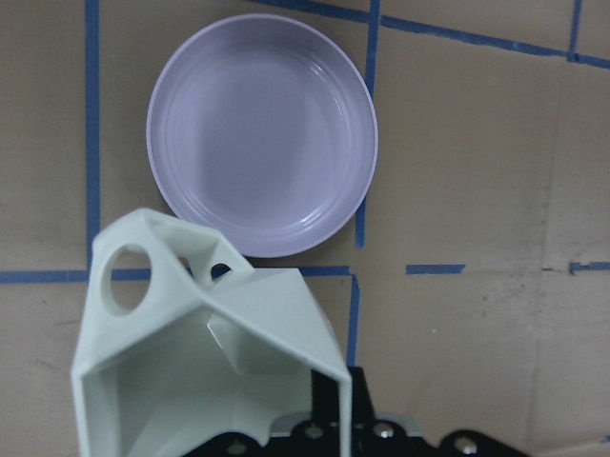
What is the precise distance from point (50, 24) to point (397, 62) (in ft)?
0.962

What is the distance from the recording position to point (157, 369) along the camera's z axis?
7.00 inches

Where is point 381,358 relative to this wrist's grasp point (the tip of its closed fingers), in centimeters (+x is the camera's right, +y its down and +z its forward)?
(6.4, 7.9, 30.3)

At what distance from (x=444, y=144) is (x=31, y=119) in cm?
36.8

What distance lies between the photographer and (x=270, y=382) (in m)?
0.201

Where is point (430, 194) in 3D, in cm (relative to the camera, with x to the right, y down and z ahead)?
(12.5, -3.4, 45.4)

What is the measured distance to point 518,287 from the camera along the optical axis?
508 millimetres

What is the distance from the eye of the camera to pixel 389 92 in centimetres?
42.3

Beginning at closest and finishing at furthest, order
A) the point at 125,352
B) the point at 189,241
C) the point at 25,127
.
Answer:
the point at 125,352 < the point at 189,241 < the point at 25,127

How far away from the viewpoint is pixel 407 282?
0.460 m

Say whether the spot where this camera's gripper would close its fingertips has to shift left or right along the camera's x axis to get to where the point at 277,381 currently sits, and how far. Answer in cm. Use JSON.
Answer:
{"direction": "left", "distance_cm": 2.6}

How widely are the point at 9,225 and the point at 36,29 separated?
14.9 cm

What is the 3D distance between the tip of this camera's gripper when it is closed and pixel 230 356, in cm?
6.9

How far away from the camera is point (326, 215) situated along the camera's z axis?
0.407 meters

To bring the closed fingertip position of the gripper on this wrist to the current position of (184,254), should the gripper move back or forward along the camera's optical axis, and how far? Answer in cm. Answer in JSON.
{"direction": "forward", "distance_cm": 7.5}

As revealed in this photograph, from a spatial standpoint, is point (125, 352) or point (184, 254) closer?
point (125, 352)

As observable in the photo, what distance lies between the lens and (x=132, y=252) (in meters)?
0.369

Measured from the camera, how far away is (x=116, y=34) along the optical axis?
343mm

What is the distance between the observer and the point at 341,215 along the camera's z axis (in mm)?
402

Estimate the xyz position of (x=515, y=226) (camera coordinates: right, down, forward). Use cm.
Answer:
(23.1, -0.2, 49.4)

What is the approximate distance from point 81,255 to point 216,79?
18.2 centimetres

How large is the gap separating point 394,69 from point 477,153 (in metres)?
0.128

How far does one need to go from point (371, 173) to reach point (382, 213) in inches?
2.20

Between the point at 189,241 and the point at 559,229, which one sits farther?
the point at 559,229

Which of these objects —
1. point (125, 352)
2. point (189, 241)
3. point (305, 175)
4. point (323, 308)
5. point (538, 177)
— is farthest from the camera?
point (538, 177)

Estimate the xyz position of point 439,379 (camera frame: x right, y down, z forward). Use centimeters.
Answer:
(14.6, 16.9, 49.1)
